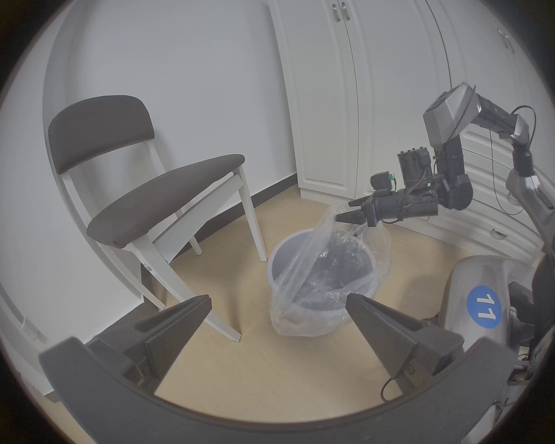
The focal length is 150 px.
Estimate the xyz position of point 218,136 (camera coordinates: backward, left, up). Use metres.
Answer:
(-0.723, 0.324, 0.470)

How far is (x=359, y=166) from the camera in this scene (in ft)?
2.162

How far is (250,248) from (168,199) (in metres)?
0.561

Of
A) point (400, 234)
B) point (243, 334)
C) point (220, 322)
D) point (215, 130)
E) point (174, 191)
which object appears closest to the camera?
point (174, 191)

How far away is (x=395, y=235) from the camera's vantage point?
2.040 ft

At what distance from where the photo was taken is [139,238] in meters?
0.151

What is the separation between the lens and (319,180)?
0.879 meters

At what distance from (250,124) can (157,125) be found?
1.781 feet

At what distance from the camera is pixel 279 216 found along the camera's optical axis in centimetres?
92.6

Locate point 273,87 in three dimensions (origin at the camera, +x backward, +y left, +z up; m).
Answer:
(-0.840, 0.022, 0.954)

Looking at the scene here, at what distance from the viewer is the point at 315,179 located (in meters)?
0.892

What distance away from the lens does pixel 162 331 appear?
0.149 feet

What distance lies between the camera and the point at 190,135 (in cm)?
62.0

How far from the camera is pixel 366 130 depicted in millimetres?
542

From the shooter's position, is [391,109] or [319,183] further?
[319,183]

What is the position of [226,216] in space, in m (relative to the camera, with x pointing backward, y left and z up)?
(-0.918, 0.319, 0.032)

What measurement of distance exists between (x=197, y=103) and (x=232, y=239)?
75.0cm

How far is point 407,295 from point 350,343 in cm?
26.6

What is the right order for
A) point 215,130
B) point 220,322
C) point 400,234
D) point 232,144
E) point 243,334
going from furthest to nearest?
1. point 232,144
2. point 215,130
3. point 400,234
4. point 243,334
5. point 220,322

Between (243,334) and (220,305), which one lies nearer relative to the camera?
(243,334)

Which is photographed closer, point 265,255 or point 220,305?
point 220,305

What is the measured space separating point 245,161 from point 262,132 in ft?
0.786

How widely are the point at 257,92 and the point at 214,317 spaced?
45.79 inches
